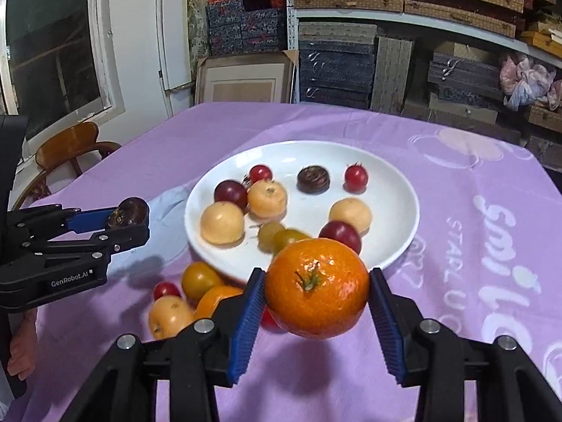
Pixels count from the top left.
toward the dark brown fruit at (314, 178), the camera-relative depth direction for the orange at (316, 284): farther
the depth move for the dark brown fruit at (314, 178) to reach the small red tomato at (165, 288), relative to the camera, is closer
The answer for where the orange at (316, 284) is vertically in the image relative to the dark brown fruit at (314, 178) is down.
The way the dark brown fruit at (314, 178) must go, vertically in the frame, to land at the small red tomato at (165, 288) is down.
